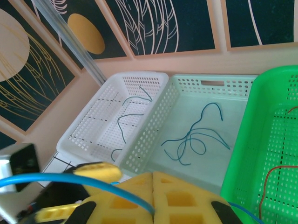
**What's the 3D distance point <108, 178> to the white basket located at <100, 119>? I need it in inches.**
18.2

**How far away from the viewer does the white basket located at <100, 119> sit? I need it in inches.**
26.6

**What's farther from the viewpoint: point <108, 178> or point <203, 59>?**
point <203, 59>

